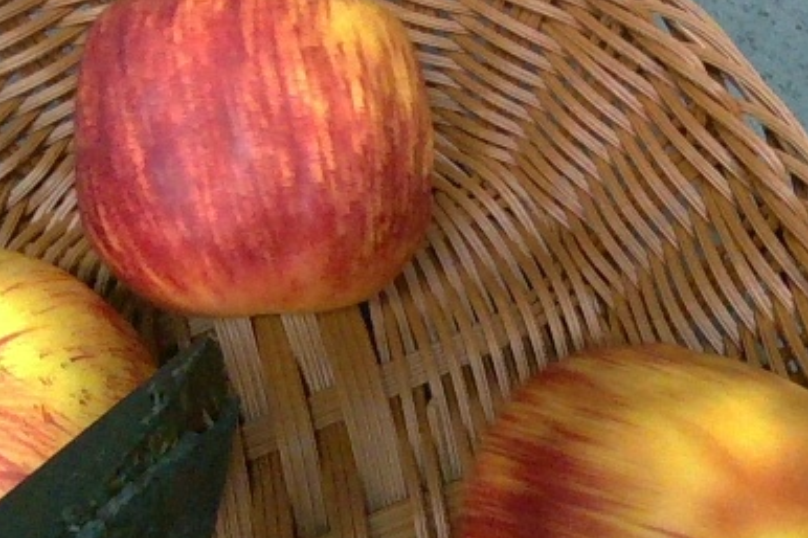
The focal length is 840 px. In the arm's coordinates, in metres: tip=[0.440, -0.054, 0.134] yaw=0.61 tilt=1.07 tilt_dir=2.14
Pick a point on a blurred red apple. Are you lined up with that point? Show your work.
Blurred red apple: at (683, 520)
Going straight down, the gripper lands at: (513, 435)
Offset right in the image ≈ 0.023 m
Offset up in the image ≈ -0.015 m
Image right, in the arm's axes = (cos(yaw), sin(yaw)) = (cos(0.61), sin(0.61)) = (0.820, 0.573)
Image up, in the arm's axes = (-sin(yaw), cos(yaw)) = (-0.573, 0.820)
Move = offset right × image right + offset up × image up = 0.023 × (0.820, 0.573) + (-0.015) × (-0.573, 0.820) = (0.027, 0.001) m
Target = tip + move = (0.440, -0.054) + (0.027, 0.001) = (0.467, -0.053) m
Length of the move = √(0.027² + 0.001²) = 0.027 m
Lined up (within 0.02 m)? 0.027 ≥ 0.02, so no
